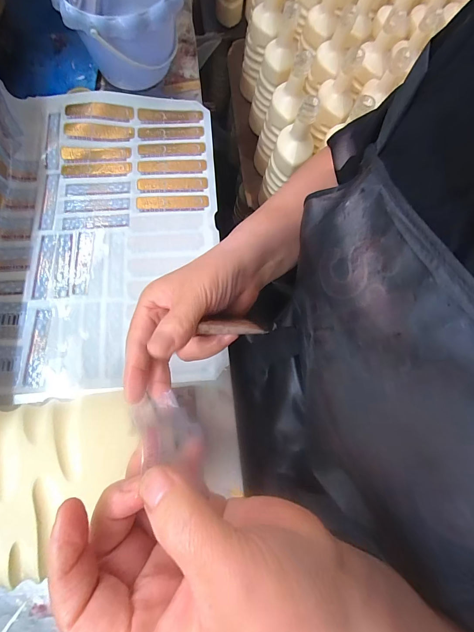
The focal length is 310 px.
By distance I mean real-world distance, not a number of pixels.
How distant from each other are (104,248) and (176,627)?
341mm

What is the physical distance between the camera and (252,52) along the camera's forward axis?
2.177ft

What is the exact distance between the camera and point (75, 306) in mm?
350

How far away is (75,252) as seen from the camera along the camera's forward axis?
1.200 feet

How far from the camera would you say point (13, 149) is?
1.225 feet

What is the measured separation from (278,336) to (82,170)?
1.088 feet

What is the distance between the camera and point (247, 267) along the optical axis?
0.832ft

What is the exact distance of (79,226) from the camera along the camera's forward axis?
0.372 m

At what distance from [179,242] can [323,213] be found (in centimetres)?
18.5

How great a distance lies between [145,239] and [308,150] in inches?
13.52

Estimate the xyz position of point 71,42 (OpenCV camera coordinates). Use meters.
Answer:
(-0.244, -0.404, 0.412)

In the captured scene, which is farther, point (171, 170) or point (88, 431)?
point (171, 170)

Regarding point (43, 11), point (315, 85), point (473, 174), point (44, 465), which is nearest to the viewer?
point (473, 174)

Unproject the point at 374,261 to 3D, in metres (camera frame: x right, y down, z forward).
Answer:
(0.089, -0.037, 0.210)

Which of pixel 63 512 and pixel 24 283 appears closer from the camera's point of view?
pixel 63 512

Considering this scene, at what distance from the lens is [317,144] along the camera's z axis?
0.636 meters

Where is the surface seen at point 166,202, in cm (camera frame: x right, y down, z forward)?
(-9.2, -14.9, 39.1)

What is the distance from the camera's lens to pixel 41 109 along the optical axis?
1.278ft

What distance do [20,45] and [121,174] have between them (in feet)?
0.859

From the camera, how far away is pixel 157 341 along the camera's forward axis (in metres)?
0.197

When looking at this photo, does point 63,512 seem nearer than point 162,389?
Yes

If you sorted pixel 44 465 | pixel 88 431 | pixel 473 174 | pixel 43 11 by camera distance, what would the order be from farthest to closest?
pixel 43 11
pixel 88 431
pixel 44 465
pixel 473 174

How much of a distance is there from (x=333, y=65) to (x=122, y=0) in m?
0.427
